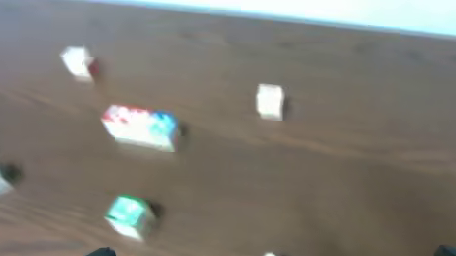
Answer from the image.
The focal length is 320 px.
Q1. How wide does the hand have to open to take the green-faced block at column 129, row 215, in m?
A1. roughly 0.045 m

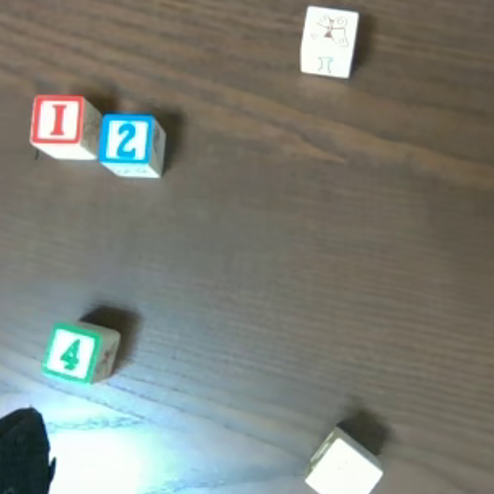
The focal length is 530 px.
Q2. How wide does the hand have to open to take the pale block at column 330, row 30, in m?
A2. roughly 0.030 m

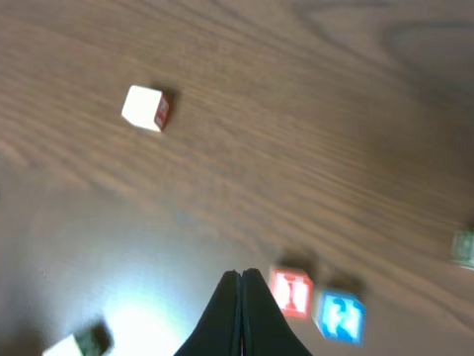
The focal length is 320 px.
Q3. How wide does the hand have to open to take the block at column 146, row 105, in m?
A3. roughly 0.040 m

